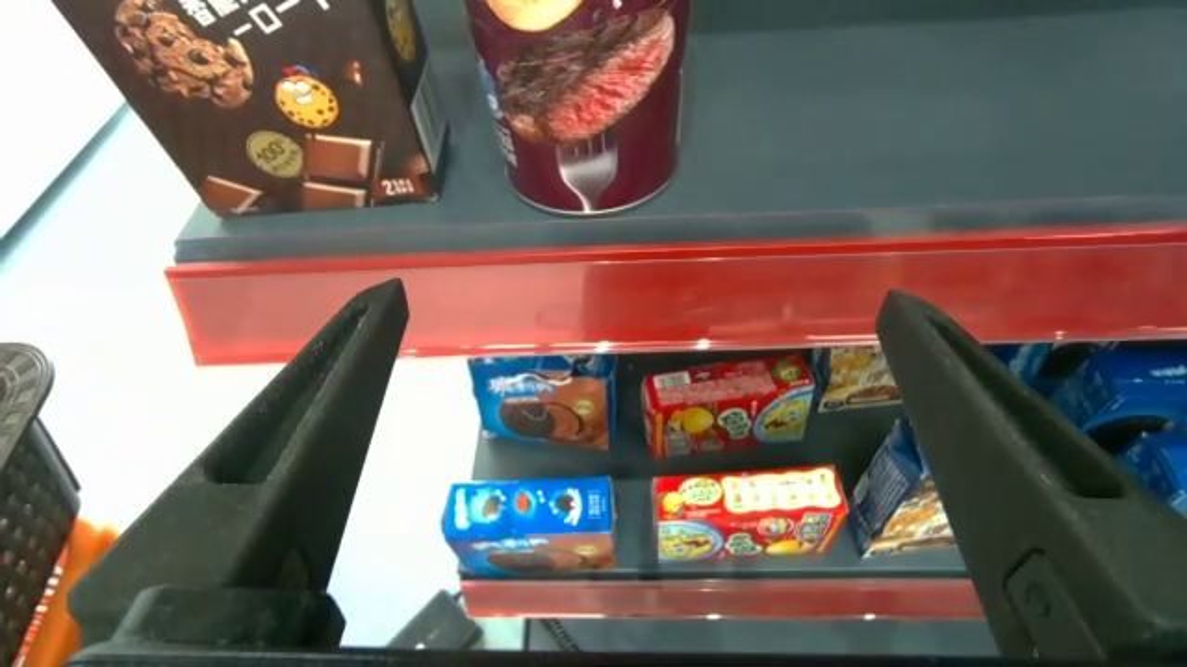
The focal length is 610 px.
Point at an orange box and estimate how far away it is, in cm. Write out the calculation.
Position in the image: (731, 515)
Endpoints: (656, 519), (845, 508)
Span in pixels = √((845 - 656)² + (519 - 508)²) = 189 px
True span ≈ 14.8 cm
Distance = focal length × true span / span in pixels = 610 × 14.8 / 189 = 47.8 cm
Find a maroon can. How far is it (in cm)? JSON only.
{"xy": [579, 56], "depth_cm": 17.0}
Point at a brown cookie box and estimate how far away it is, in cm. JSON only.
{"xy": [279, 86], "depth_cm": 18.7}
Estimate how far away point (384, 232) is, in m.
0.22
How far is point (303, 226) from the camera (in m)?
0.22
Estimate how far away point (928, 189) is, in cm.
21.1
